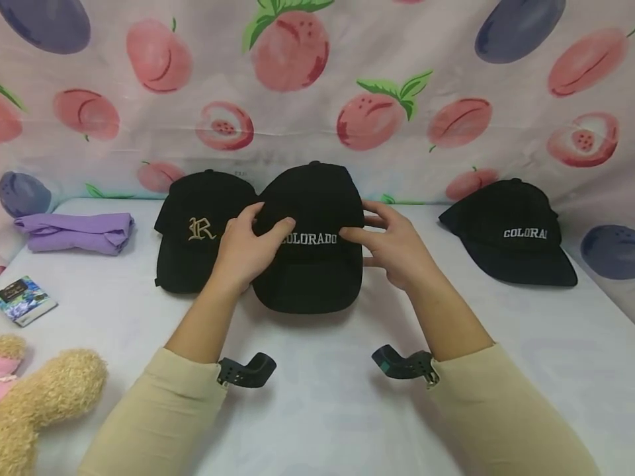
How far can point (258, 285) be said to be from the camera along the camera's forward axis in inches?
17.13

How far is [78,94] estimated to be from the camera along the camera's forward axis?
43.7 centimetres

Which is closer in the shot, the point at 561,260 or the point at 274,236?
the point at 274,236

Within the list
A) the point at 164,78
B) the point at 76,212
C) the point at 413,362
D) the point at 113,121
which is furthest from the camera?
the point at 76,212

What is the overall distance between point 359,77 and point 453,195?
0.36 metres

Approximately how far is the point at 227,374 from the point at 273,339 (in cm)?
13.0

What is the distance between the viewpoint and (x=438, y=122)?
1.829ft

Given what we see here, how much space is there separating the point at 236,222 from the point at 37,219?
391mm

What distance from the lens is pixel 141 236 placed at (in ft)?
1.84

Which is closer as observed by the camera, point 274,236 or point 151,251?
point 274,236

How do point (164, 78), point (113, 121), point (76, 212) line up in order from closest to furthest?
point (164, 78)
point (113, 121)
point (76, 212)

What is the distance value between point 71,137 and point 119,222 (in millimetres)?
182

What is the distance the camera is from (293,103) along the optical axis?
0.49 m

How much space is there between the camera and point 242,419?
0.36 m

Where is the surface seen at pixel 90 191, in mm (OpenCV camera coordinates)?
(-471, -107, 604)

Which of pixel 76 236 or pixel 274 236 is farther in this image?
pixel 76 236

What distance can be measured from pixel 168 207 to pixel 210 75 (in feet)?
0.81

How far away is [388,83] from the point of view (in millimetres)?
484

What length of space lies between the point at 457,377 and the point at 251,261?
0.23 meters

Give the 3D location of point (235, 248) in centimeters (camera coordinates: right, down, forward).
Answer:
(-9.3, 1.4, 35.1)

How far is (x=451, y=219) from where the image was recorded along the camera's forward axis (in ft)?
2.19

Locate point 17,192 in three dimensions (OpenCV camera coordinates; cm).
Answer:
(-52.8, -9.0, 49.5)

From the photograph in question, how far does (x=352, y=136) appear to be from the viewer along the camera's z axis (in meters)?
0.55
